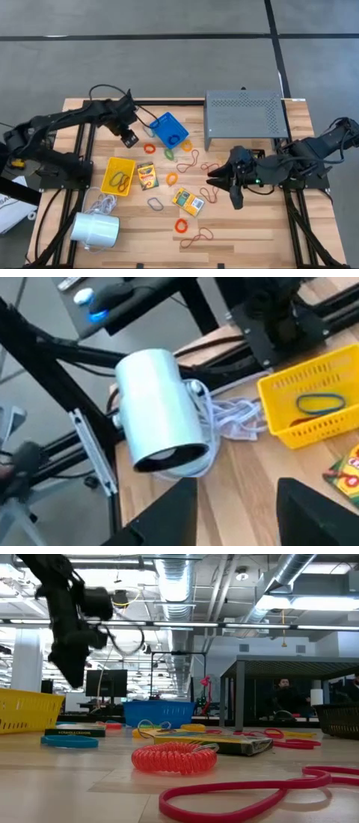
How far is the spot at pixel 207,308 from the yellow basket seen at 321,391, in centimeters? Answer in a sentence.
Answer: The spot at pixel 207,308 and the yellow basket seen at 321,391 sit about 107.3 cm from each other.
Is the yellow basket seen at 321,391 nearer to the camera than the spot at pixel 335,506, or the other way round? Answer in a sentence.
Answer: Checking the spot at pixel 335,506 against the yellow basket seen at 321,391, the one with less depth is the spot at pixel 335,506.
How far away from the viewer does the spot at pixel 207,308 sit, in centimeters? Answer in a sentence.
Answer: From where the picture was taken, the spot at pixel 207,308 is about 160.2 cm away.
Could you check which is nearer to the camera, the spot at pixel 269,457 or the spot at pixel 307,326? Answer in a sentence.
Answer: In this photo, of the spot at pixel 269,457 and the spot at pixel 307,326, the one closer to the camera is the spot at pixel 269,457.
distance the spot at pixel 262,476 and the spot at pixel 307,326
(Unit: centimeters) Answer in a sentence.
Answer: Between the spot at pixel 262,476 and the spot at pixel 307,326, the distance is 27.8 cm.
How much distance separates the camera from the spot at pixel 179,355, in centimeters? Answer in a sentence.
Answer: From the viewpoint of this photo, the spot at pixel 179,355 is 82.9 cm away.
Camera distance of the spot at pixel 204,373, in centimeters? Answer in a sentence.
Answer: Looking through the camera, the spot at pixel 204,373 is about 68.7 cm away.
